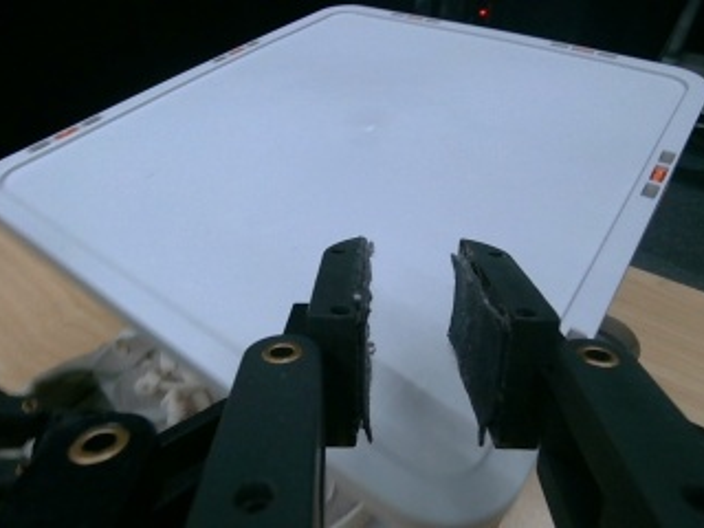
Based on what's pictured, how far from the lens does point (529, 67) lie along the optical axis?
0.816 feet

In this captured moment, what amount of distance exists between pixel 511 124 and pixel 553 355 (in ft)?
0.55

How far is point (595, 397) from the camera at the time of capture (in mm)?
59

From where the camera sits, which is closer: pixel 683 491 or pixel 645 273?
pixel 683 491

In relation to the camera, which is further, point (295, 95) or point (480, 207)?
point (295, 95)

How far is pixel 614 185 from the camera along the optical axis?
6.95 inches

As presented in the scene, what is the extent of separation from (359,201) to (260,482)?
14.2 centimetres

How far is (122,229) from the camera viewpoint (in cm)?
17.7

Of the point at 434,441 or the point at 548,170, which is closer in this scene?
the point at 434,441

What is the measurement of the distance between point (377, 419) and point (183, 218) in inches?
4.18

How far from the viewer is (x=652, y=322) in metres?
0.33

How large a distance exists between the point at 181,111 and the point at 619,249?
0.20 metres

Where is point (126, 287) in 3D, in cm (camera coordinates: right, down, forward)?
(-7.1, 0.7, 15.5)

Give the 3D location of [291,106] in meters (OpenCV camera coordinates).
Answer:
(-0.029, -0.077, 0.235)

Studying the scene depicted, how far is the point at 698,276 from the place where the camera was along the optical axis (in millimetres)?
1121

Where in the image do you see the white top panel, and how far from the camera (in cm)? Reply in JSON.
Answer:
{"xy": [348, 144], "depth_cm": 21.0}

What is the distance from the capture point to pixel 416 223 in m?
0.17

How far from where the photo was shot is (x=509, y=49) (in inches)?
10.47
